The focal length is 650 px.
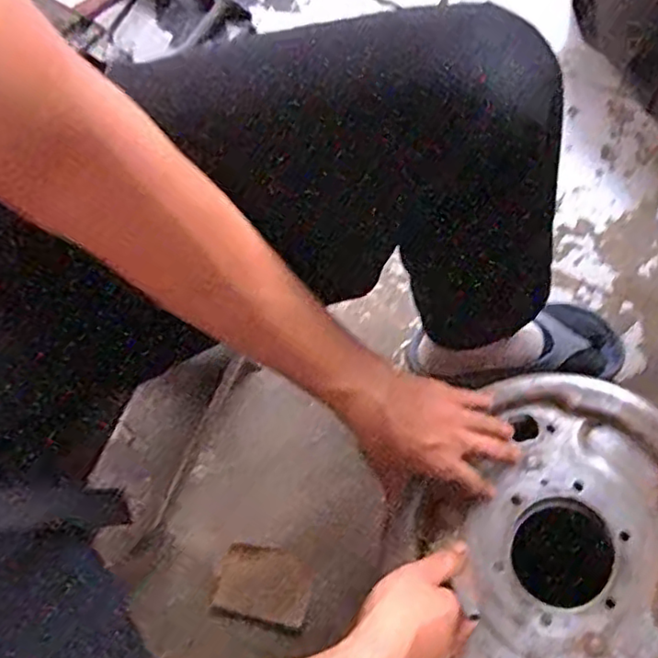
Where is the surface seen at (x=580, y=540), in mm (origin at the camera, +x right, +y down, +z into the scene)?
(218, 185, 529)

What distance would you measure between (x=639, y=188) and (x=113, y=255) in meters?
0.741

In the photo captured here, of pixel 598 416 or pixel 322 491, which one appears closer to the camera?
pixel 598 416

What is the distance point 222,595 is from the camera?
722 mm

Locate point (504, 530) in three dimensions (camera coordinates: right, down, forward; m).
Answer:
(0.151, 0.175, 0.535)

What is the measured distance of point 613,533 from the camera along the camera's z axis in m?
0.526

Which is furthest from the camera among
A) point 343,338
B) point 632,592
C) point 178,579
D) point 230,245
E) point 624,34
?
point 624,34

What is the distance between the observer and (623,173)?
0.855 meters

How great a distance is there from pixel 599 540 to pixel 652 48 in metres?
0.669

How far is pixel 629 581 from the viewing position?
51.2cm

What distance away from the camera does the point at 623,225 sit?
822 mm

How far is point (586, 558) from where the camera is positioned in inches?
20.63

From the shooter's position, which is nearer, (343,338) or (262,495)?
(343,338)

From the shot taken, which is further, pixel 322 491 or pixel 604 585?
pixel 322 491

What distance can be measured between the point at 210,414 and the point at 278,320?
1.489 ft

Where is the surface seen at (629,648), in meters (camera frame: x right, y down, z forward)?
(0.248, 0.266, 0.496)

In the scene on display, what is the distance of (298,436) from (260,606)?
0.633ft

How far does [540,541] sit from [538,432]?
0.311ft

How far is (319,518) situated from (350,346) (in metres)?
0.411

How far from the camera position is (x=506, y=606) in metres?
0.517

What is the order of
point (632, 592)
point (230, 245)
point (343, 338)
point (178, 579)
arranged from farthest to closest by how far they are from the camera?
point (178, 579), point (632, 592), point (343, 338), point (230, 245)

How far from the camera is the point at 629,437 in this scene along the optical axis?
540 millimetres

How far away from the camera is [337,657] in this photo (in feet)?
1.133
